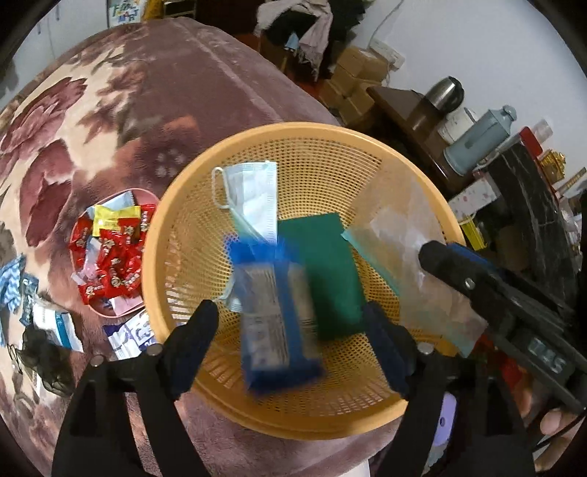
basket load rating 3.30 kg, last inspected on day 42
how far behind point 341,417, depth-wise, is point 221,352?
Roughly 5.1cm.

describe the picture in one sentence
A black robotic gripper reaches over a round woven basket on a brown patterned surface, with a blurred blue object between its fingers and small packets in a dish to the left.

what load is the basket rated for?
3.30 kg

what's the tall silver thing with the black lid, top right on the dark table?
It looks like a metal flask or kettle.

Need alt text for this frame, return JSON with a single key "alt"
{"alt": "Wrist camera view of a black gripper over a round yellow-orange basket with a blurry blue item, a face mask and something dark green inside"}

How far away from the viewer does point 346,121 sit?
Roughly 118.5cm.

